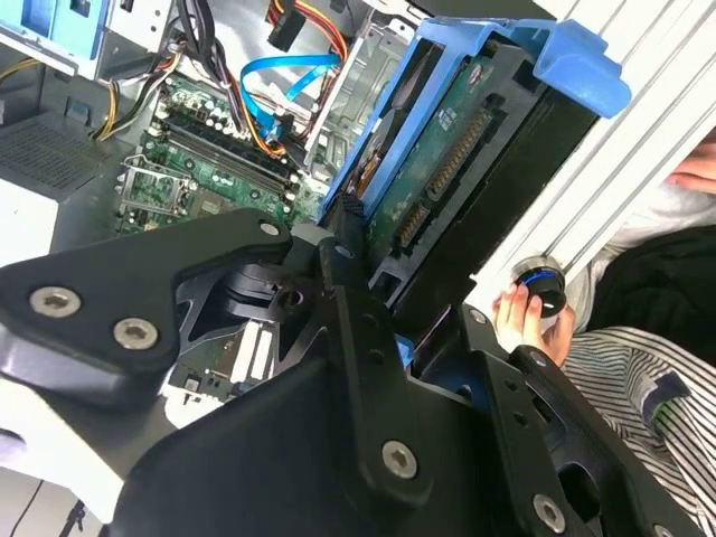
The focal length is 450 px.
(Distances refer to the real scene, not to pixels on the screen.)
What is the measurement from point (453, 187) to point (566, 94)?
1.29 inches

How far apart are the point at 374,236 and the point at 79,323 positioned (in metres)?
0.091

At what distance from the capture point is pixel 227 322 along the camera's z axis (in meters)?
0.105

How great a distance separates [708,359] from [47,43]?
94.0cm

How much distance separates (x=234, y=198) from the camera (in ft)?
1.624

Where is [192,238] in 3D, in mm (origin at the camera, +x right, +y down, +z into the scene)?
(-34, -6, 92)

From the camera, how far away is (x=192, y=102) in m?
0.441

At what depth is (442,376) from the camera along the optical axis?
0.116 m

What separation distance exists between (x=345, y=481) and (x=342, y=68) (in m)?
0.301

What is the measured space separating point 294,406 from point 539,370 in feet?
0.235

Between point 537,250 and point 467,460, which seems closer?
point 467,460

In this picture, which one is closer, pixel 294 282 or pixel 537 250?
pixel 294 282

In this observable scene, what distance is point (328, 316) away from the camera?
3.67 inches

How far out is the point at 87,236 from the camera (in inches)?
17.59

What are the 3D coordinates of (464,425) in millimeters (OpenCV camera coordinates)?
(21, 31, 86)

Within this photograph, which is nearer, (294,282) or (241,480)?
(241,480)

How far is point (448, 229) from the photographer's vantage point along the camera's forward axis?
11.9 centimetres

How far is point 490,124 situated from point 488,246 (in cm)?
3.2

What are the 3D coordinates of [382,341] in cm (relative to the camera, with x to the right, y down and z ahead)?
(0.5, 1.4, 8.5)

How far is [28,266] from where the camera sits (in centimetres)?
6.7

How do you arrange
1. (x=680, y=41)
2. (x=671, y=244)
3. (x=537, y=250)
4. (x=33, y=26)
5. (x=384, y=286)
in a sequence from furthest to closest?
(x=671, y=244), (x=537, y=250), (x=680, y=41), (x=33, y=26), (x=384, y=286)

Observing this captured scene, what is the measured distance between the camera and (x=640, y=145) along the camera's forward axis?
1.606ft

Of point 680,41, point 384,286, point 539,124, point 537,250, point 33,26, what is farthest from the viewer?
point 537,250
